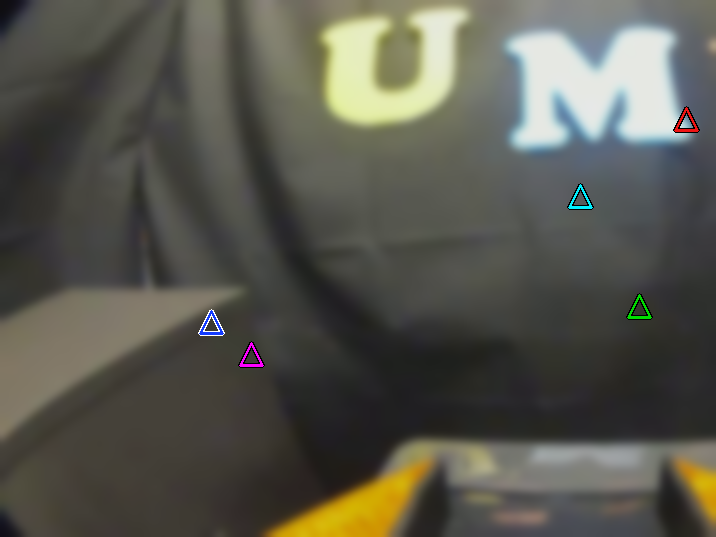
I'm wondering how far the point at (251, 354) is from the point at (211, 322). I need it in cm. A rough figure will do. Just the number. 5
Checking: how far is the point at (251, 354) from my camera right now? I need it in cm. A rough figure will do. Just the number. 34
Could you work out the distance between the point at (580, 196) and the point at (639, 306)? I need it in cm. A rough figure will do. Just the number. 27
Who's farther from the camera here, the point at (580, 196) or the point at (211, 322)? point at (580, 196)
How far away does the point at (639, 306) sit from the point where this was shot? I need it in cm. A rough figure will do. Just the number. 69
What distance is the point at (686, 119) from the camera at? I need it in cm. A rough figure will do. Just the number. 61
